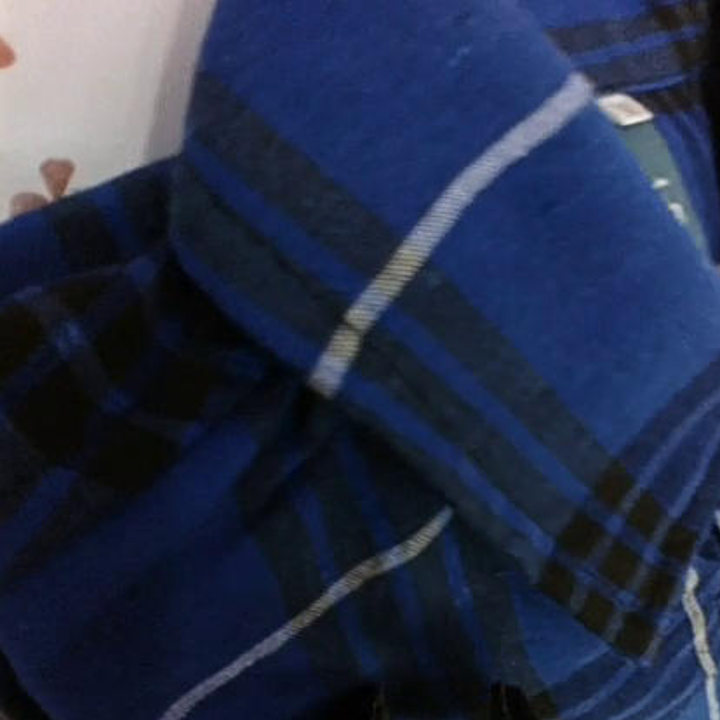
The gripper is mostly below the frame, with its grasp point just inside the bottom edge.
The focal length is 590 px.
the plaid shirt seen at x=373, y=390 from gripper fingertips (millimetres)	62
